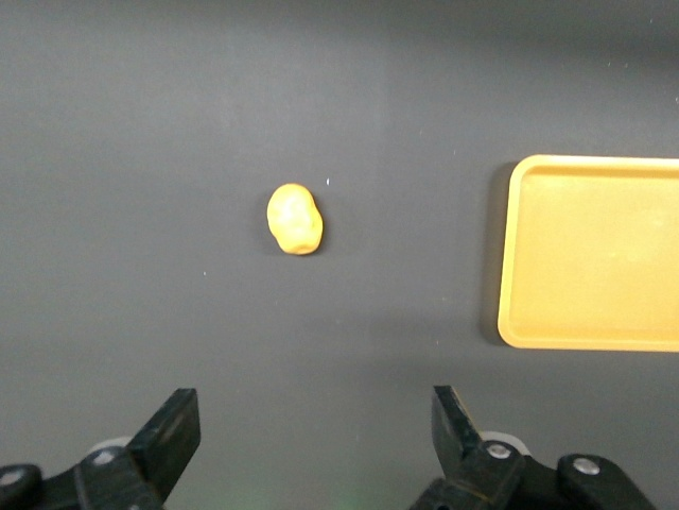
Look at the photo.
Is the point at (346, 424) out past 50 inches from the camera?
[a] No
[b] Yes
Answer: a
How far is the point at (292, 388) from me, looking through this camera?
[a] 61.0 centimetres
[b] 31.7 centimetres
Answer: a
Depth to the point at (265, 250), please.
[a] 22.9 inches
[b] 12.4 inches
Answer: a
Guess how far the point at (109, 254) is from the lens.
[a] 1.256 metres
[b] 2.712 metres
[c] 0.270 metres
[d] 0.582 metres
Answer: d
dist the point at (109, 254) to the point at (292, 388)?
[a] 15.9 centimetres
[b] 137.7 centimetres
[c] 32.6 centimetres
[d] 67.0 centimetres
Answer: c
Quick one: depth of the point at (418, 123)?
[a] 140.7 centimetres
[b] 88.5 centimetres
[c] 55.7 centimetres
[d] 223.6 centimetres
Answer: c
